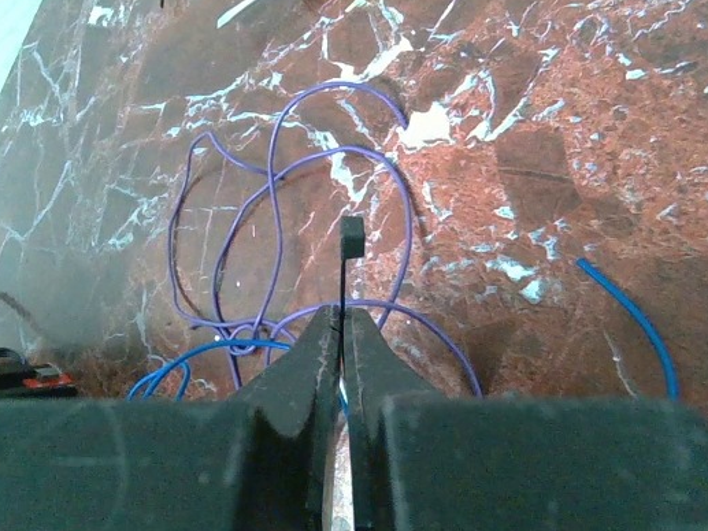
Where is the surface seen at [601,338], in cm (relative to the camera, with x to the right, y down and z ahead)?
(6.1, 1.8, 13.2)

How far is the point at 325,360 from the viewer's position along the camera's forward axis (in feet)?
0.331

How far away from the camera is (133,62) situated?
0.359m

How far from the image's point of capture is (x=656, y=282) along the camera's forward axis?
12.7cm

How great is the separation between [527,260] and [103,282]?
9.96 inches

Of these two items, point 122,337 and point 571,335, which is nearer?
point 571,335

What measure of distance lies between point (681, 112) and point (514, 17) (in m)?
0.064

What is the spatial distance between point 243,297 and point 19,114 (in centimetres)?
43.4

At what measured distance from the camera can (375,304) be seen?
0.586ft

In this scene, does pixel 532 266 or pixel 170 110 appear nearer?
pixel 532 266

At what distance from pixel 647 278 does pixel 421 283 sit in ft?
0.209

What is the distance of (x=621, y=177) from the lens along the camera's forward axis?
13.8 cm

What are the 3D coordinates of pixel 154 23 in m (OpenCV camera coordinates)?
(-0.135, -0.163, 0.355)

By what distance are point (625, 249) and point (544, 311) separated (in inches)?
0.99

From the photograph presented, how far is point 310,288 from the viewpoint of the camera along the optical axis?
201 millimetres

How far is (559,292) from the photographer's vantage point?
141 mm

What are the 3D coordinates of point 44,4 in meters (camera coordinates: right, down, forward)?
(-0.328, -0.277, 0.553)

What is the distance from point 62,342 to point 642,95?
1.087ft

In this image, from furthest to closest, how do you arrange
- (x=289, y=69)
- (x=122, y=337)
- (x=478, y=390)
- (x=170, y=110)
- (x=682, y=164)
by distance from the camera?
(x=170, y=110)
(x=122, y=337)
(x=289, y=69)
(x=478, y=390)
(x=682, y=164)

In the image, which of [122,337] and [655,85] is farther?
[122,337]

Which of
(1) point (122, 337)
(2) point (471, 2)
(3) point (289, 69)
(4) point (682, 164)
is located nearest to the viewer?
(4) point (682, 164)

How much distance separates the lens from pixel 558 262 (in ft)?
0.470

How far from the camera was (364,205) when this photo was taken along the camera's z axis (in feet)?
0.630
